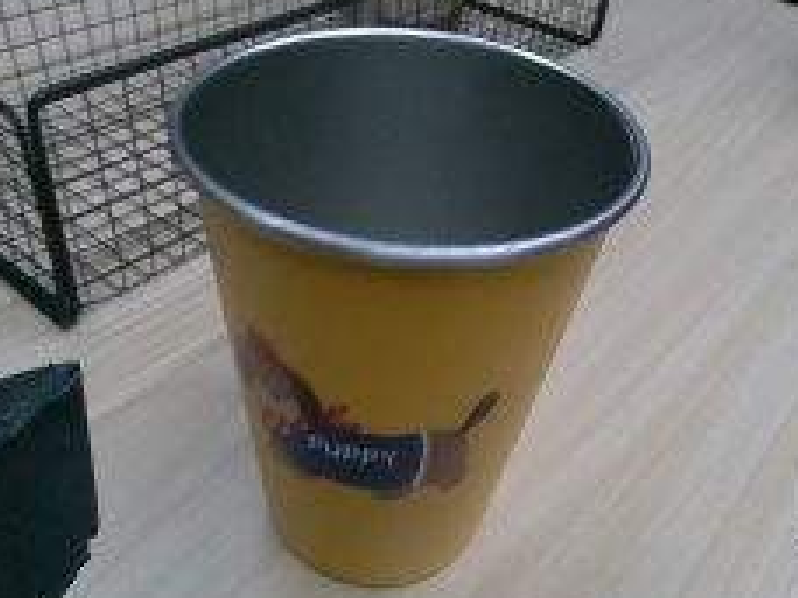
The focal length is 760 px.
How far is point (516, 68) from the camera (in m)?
0.165
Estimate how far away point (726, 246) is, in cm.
31.6
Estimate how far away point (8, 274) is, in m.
0.270
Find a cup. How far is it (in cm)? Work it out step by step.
Location: (414, 166)
Opposite edges: (257, 457), (463, 36)
Size in pixels = √((463 − 257)² + (457 − 36)²) = 469 px
Real size ≈ 10.5 cm
Depth = focal length × real size ÷ size in pixels = 760 × 10.5 ÷ 469 = 17.0 cm
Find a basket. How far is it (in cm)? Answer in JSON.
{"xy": [15, 54], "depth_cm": 41.6}
